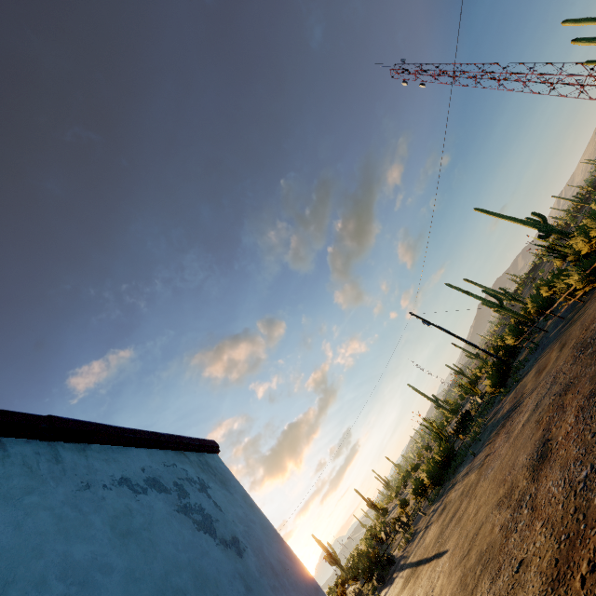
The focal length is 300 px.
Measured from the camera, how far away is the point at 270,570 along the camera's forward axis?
12.0ft

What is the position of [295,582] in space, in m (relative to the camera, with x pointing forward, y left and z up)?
(3.79, 0.03, -3.62)

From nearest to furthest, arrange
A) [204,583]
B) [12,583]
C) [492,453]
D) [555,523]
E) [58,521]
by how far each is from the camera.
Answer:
[12,583]
[58,521]
[204,583]
[555,523]
[492,453]

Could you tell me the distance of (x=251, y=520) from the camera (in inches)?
171

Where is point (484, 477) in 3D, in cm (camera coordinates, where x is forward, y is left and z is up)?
(1151, -721, -692)

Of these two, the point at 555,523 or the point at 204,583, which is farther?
the point at 555,523

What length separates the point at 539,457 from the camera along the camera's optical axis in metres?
7.33

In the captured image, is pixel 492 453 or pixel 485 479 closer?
pixel 485 479

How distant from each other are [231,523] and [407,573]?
1607 centimetres

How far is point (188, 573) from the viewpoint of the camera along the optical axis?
2.76 meters

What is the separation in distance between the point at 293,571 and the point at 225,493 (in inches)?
53.0

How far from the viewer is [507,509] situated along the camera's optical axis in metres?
7.23

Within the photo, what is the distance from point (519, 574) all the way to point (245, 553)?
5.03m

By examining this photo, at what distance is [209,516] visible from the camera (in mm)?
3701

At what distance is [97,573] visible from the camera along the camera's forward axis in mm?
2189

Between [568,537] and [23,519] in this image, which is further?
[568,537]

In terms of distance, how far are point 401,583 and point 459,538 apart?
24.1 feet

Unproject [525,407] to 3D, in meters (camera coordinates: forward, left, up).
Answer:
(12.66, -9.67, -4.65)

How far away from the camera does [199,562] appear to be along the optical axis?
2957 millimetres

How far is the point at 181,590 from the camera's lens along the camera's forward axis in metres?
2.55

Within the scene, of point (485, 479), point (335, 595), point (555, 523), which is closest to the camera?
point (555, 523)

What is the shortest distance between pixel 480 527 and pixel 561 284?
14.7 metres

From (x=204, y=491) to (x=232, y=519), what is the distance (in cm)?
52
